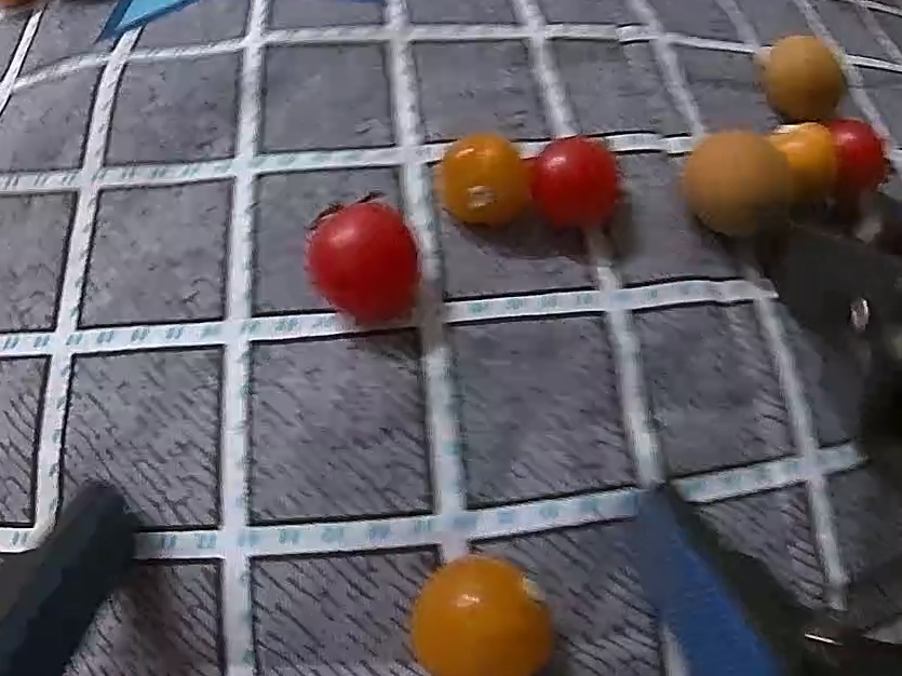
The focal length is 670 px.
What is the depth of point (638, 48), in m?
0.174
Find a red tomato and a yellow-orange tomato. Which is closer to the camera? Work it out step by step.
Red tomato: at (363, 262), depth: about 12.2 cm
Yellow-orange tomato: at (478, 623), depth: about 9.0 cm
Compare the depths: 9.0 < 12.2
Answer: yellow-orange tomato
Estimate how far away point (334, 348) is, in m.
0.130
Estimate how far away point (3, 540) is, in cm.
11.0
